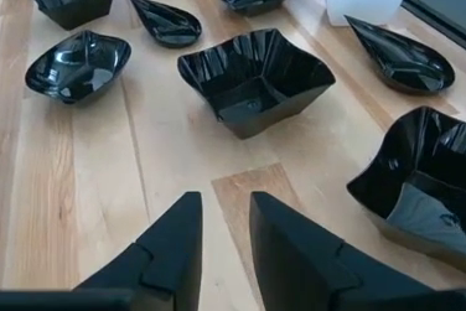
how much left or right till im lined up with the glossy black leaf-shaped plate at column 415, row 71 152 mm to the right, roughly.
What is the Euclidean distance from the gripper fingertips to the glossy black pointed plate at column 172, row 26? I estimate 299 mm.
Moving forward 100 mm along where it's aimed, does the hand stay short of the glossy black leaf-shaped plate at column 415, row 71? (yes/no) yes
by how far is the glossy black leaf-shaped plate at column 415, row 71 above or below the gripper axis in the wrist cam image Offset is 6 mm up.
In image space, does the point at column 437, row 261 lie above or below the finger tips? In the photo, the point at column 437, row 261 is below the finger tips.
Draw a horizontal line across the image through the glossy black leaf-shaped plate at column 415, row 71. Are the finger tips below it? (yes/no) Yes.
